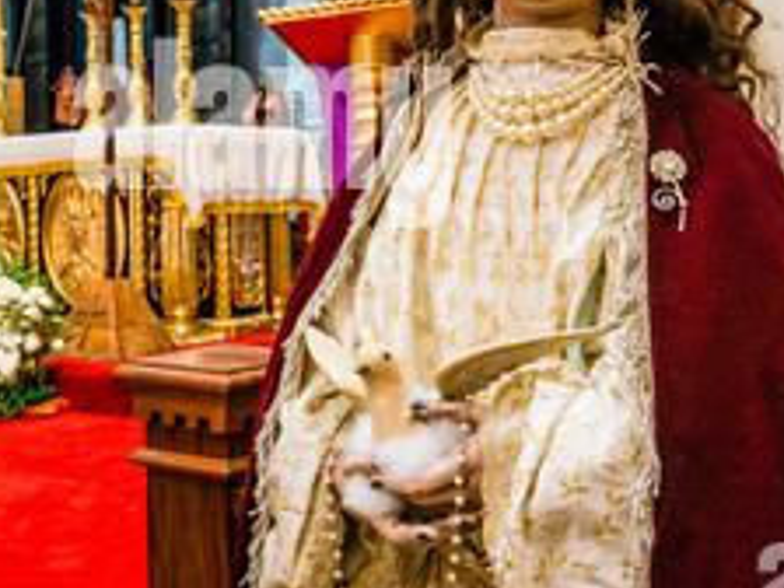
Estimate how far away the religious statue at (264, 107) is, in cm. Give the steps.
Edges: (264, 82), (264, 127)
True size ≈ 25.3 cm
Size in pixels = 127 - 82 = 45 px
Focal length ≈ 1110 px
Distance from the camera = focal length × true size / size in pixels = 1110 × 25.3 / 45 = 624.1 cm
